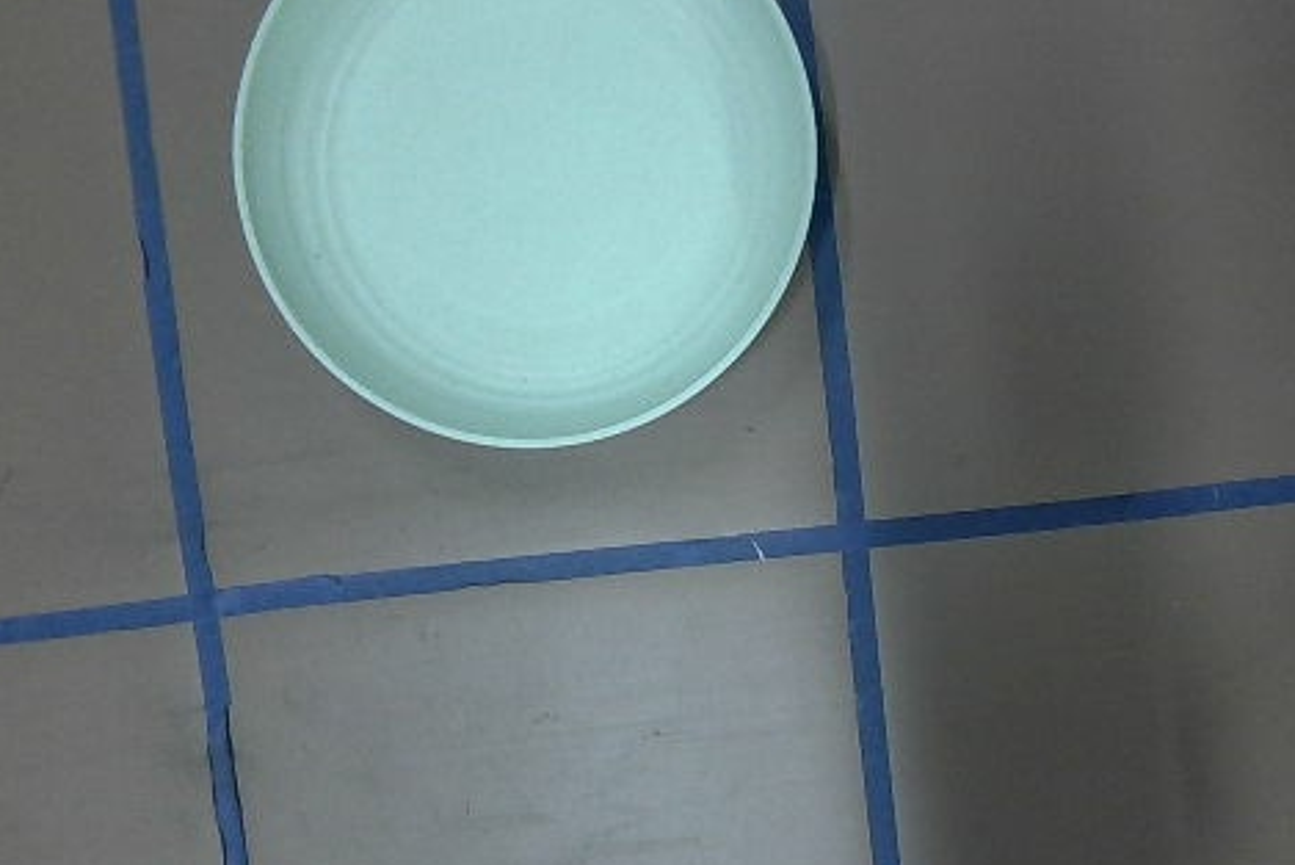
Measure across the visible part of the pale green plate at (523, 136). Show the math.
Actual span ≈ 19.9 cm
Edges: (236, 150), (815, 150)
Span in pixels = 815 − 236 = 579 px
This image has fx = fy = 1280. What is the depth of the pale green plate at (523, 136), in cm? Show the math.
Distance = focal length × actual span ÷ span in pixels = 1280 × 19.9 ÷ 579 = 44.0 cm
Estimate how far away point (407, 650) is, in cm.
46.8
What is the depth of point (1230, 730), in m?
0.460
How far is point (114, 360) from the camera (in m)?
0.466
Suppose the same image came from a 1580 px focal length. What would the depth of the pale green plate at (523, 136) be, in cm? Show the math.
Distance = focal length × actual span ÷ span in pixels = 1580 × 19.9 ÷ 579 = 54.3 cm
